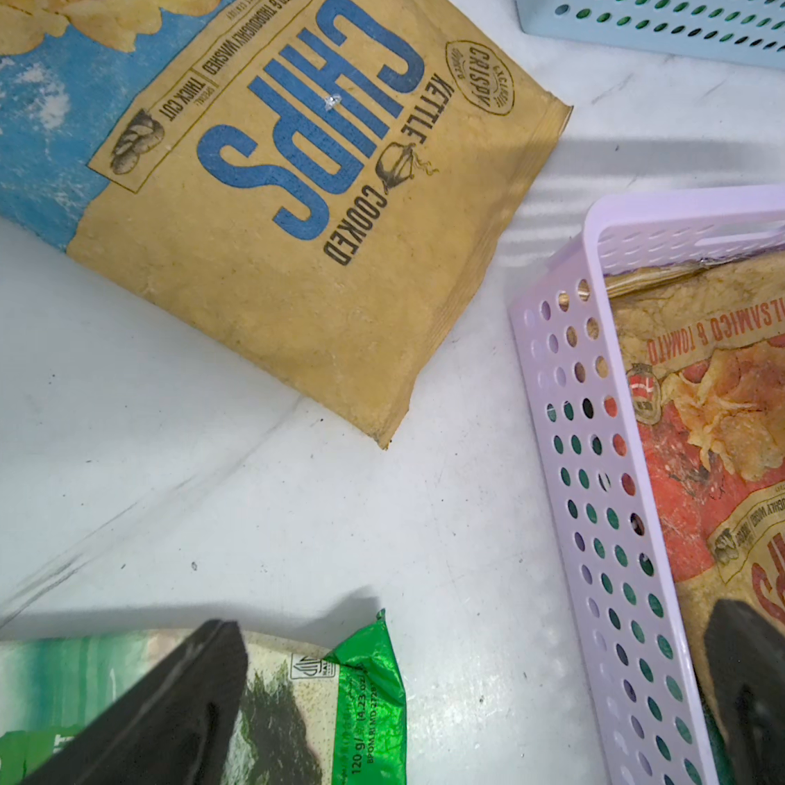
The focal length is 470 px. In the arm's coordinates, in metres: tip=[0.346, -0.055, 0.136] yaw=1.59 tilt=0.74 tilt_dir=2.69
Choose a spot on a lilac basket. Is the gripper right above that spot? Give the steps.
Lilac basket: at (668, 228)
Going straight down, the gripper lands at: (344, 542)
Error right in the picture ≈ 0.116 m
Error up in the picture ≈ 0.123 m
Picture right, in the arm's axes = (cos(yaw), sin(yaw)) = (cos(1.59), sin(1.59)) = (-0.019, 1.000)
Picture up, in the arm's axes = (-sin(yaw), cos(yaw)) = (-1.000, -0.019)
Move = error right × picture right + error up × picture up = 0.116 × (-0.019, 1.000) + 0.123 × (-1.000, -0.019) = (-0.125, 0.114) m
Target = tip + move = (0.346, -0.055) + (-0.125, 0.114) = (0.221, 0.059) m
Distance to move = √((-0.125)² + 0.114²) = 0.169 m
Lined up (within 0.02 m)? 0.169 ≥ 0.02, so no
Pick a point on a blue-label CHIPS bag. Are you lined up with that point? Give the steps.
Blue-label CHIPS bag: at (256, 127)
Going straight down, the gripper lands at: (344, 542)
Error right in the picture ≈ -0.046 m
Error up in the picture ≈ 0.159 m
Picture right, in the arm's axes = (cos(yaw), sin(yaw)) = (cos(1.59), sin(1.59)) = (-0.019, 1.000)
Picture up, in the arm's axes = (-sin(yaw), cos(yaw)) = (-1.000, -0.019)
Move = error right × picture right + error up × picture up = -0.046 × (-0.019, 1.000) + 0.159 × (-1.000, -0.019) = (-0.158, -0.049) m
Target = tip + move = (0.346, -0.055) + (-0.158, -0.049) = (0.188, -0.104) m
Distance to move = √((-0.158)² + (-0.049)²) = 0.165 m
Lined up (within 0.02 m)? 0.165 ≥ 0.02, so no
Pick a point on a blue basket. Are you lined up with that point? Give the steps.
Blue basket: at (752, 8)
Going straight down, the gripper lands at: (344, 542)
Error right in the picture ≈ 0.224 m
Error up in the picture ≈ 0.285 m
Picture right, in the arm's axes = (cos(yaw), sin(yaw)) = (cos(1.59), sin(1.59)) = (-0.019, 1.000)
Picture up, in the arm's axes = (-sin(yaw), cos(yaw)) = (-1.000, -0.019)
Move = error right × picture right + error up × picture up = 0.224 × (-0.019, 1.000) + 0.285 × (-1.000, -0.019) = (-0.289, 0.219) m
Target = tip + move = (0.346, -0.055) + (-0.289, 0.219) = (0.057, 0.164) m
Distance to move = √((-0.289)² + 0.219²) = 0.363 m
Lined up (within 0.02 m)? 0.363 ≥ 0.02, so no
